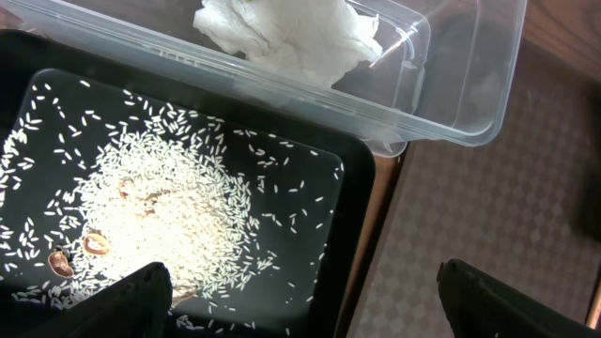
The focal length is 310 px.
1. Q: how far are the fingertips from the black tray seen at (30,54), in inches? Round it. Don't use digits.
nine inches
